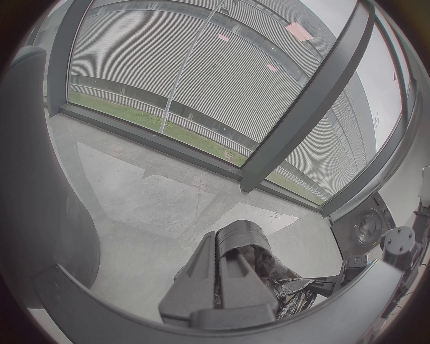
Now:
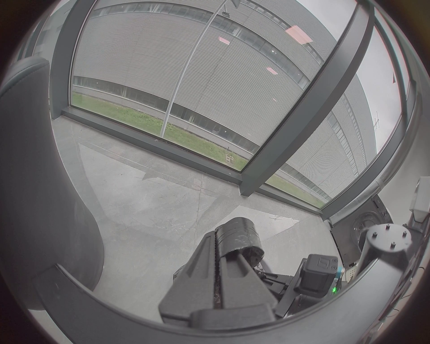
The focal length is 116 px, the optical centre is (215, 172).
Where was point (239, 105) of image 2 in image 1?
[239, 98]
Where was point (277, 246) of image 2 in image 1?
[278, 242]
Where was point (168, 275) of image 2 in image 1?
[167, 273]
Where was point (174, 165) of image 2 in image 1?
[173, 161]
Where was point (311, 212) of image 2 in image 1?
[312, 209]
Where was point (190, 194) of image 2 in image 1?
[190, 190]
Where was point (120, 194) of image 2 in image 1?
[117, 190]
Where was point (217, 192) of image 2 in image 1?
[217, 187]
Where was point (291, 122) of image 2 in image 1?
[292, 116]
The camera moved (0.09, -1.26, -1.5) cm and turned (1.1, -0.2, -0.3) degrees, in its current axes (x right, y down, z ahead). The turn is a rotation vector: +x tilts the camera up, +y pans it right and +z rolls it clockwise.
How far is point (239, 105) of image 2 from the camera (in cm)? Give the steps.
Same point in image 1: (239, 98)
Lens distortion: too large to triangulate
Estimated depth ≈ 52.9 cm
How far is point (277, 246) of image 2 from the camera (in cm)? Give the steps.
Same point in image 1: (278, 242)
Lens distortion: too large to triangulate
Estimated depth ≈ 55.7 cm
